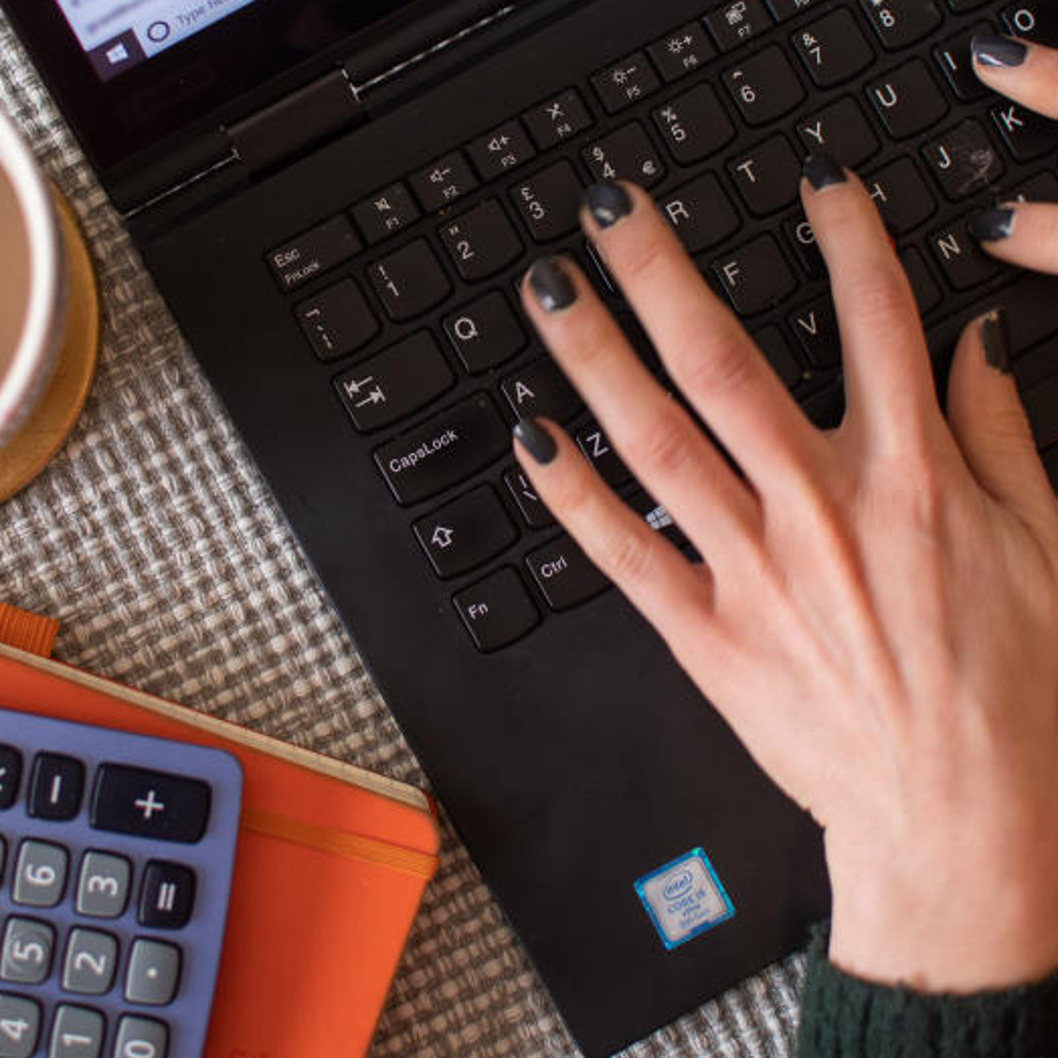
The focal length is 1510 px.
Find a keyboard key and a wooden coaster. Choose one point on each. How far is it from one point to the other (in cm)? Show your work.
Keyboard key: at (444, 450), depth ≈ 32.8 cm
Wooden coaster: at (45, 411), depth ≈ 34.2 cm
Offset across the image ≈ 9.0 cm
Depth offset = 34.2 − 32.8 = 1.4 cm
Distance = √(offset across the image² + depth offset²) = √(9.0² + 1.4²) = 9.1 cm
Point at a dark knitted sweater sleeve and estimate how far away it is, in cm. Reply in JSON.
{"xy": [933, 1016], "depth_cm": 32.1}
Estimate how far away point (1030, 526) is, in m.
0.330
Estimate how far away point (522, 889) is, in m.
0.327
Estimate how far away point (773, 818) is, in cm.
33.3
